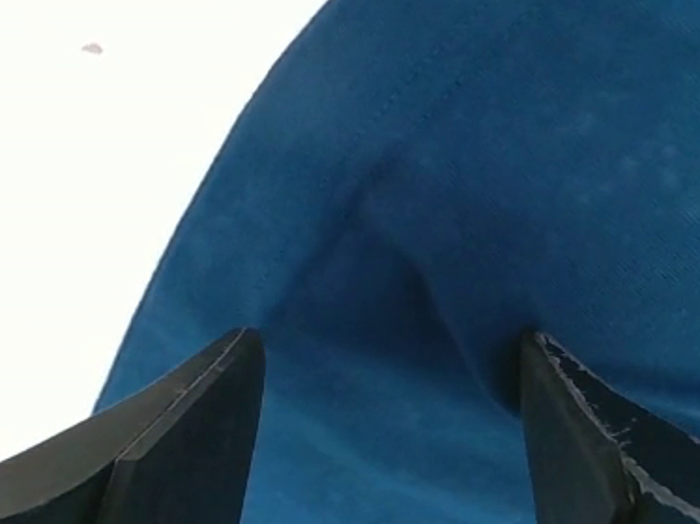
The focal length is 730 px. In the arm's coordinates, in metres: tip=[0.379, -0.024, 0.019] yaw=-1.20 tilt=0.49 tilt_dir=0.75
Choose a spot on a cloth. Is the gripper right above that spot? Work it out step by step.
Cloth: pixel (654, 96)
Spot straight below the gripper: (392, 333)
Offset right in the image ≈ 0.046 m
Offset up in the image ≈ 0.052 m
Image right, in the arm's axes = (cos(yaw), sin(yaw)) = (cos(-1.20), sin(-1.20)) = (0.362, -0.932)
Image up, in the arm's axes = (-sin(yaw), cos(yaw)) = (0.932, 0.362)
Move = offset right × image right + offset up × image up = 0.046 × (0.362, -0.932) + 0.052 × (0.932, 0.362) = (0.065, -0.024) m
Goal = tip + move = (0.379, -0.024) + (0.065, -0.024) = (0.444, -0.048) m
Length of the move = √(0.065² + (-0.024)²) = 0.069 m
Lined up (within 0.02 m)? 0.069 ≥ 0.02, so no
